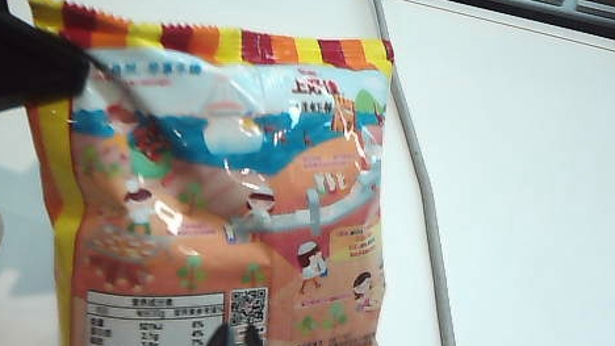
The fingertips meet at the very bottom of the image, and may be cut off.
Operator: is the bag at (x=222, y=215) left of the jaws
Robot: Yes.
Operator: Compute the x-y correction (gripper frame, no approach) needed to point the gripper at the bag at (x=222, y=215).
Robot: Left: 1.3 cm; down: 4.1 cm.
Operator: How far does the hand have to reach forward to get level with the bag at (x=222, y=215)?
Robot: 7.5 cm.
